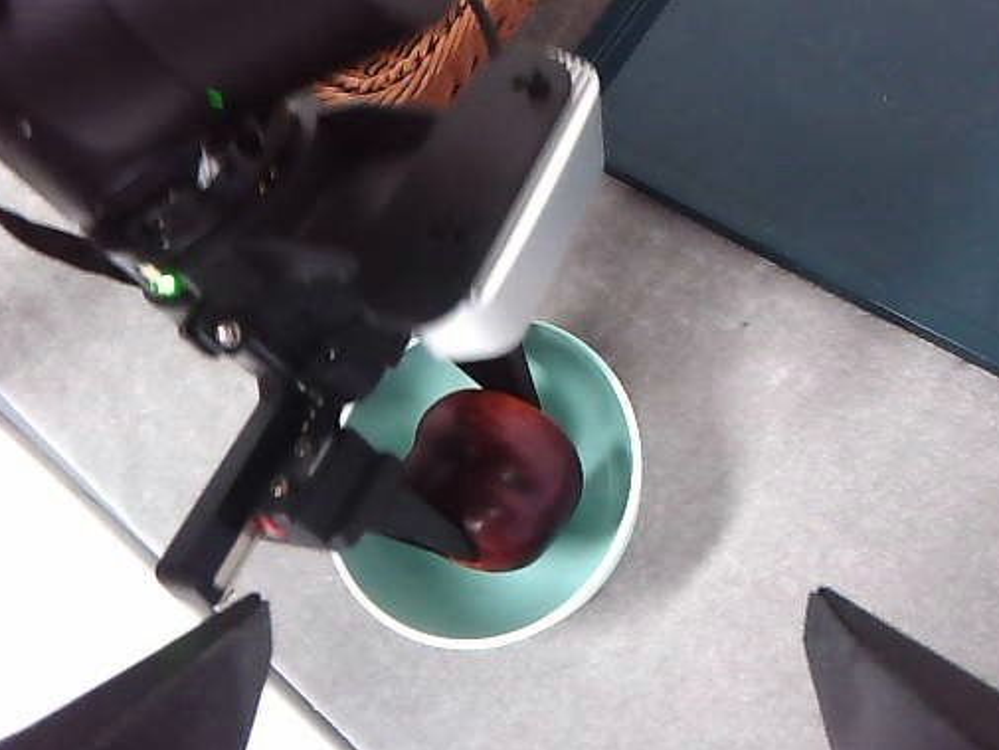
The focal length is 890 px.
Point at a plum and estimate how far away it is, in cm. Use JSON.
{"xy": [493, 464], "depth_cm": 28.0}
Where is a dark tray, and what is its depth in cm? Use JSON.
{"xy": [910, 117], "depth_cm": 35.9}
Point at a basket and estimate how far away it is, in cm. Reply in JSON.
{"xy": [432, 64], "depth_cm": 36.7}
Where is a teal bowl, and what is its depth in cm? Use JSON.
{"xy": [436, 602], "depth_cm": 31.5}
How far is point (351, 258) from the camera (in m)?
0.179
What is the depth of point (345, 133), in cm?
19.7
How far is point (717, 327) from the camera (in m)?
0.359
